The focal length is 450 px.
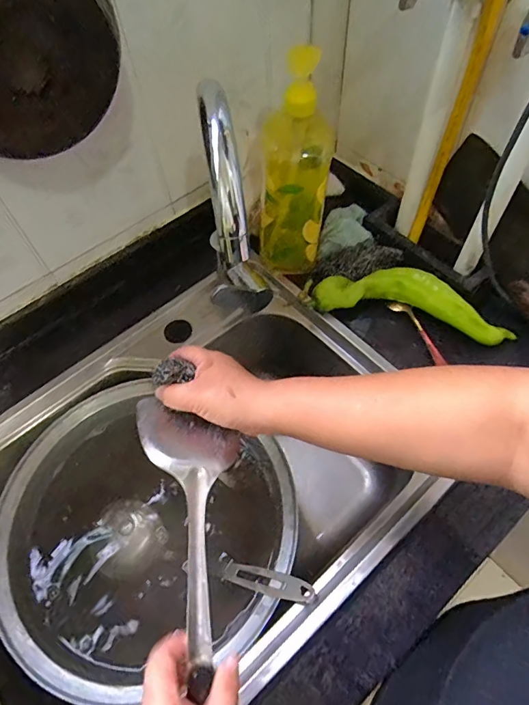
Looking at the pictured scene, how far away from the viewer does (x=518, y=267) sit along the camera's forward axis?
566 mm

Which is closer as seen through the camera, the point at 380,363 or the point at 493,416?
the point at 493,416

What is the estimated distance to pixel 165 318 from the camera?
632 mm

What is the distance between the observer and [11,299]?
0.595 meters

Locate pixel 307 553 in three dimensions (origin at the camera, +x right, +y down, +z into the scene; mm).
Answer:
(46, 213, 477)

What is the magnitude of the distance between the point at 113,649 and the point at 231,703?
0.858ft

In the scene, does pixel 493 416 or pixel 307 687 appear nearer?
pixel 493 416

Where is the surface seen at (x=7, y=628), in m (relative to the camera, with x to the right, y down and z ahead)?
(-0.274, 0.294, 0.481)

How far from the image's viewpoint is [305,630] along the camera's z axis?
0.442m

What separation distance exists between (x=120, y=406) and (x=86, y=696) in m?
0.338

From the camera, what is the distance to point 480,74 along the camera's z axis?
489 mm

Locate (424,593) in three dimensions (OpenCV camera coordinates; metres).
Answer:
(0.159, 0.240, 0.447)

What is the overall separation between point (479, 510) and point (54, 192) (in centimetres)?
59.7

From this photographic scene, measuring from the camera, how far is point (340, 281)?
61.9cm

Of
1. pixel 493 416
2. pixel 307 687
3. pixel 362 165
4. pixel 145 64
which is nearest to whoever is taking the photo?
pixel 493 416

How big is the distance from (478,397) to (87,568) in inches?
19.83

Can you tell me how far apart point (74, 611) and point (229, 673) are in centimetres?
28.3

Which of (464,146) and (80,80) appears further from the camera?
(464,146)

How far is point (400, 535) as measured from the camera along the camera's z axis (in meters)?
0.467

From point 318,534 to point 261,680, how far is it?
5.51 inches

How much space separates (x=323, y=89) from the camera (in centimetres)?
69.4

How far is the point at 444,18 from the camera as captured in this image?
45.4 cm

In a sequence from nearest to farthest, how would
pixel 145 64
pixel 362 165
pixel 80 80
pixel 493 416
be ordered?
pixel 493 416 < pixel 80 80 < pixel 145 64 < pixel 362 165
